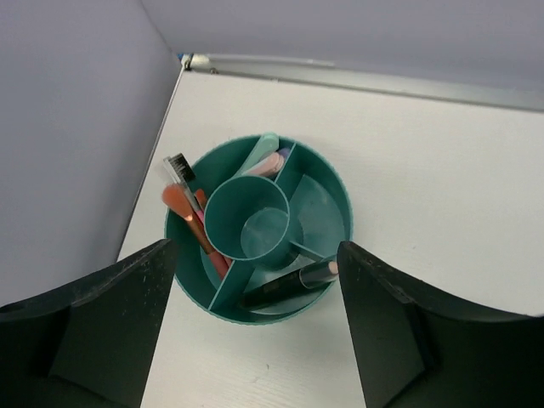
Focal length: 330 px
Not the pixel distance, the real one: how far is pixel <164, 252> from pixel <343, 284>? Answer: 0.075 meters
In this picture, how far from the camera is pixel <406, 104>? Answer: 0.356 meters
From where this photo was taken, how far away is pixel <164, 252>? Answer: 0.134 meters
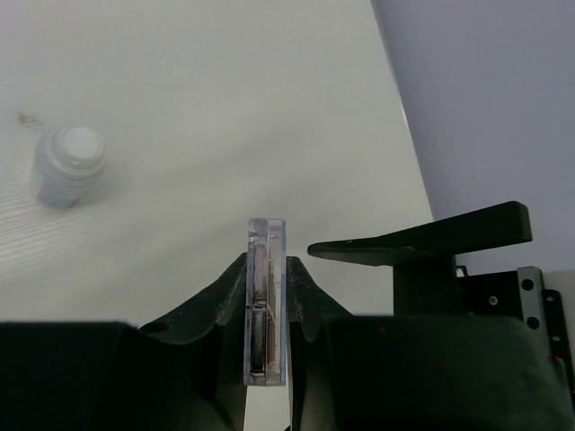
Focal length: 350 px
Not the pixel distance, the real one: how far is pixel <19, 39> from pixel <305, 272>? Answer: 0.366 meters
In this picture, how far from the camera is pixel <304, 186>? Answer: 0.514 meters
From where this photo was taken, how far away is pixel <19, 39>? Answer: 0.316 meters
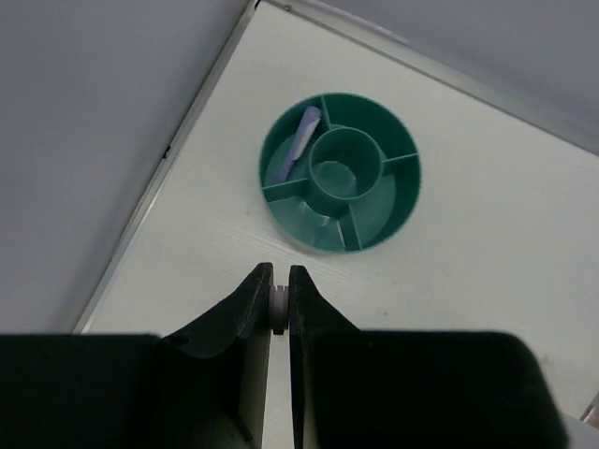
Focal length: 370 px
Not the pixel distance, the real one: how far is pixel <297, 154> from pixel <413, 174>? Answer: 0.114 meters
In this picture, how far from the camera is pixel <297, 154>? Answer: 0.369 meters
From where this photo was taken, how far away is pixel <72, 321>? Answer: 0.398 meters
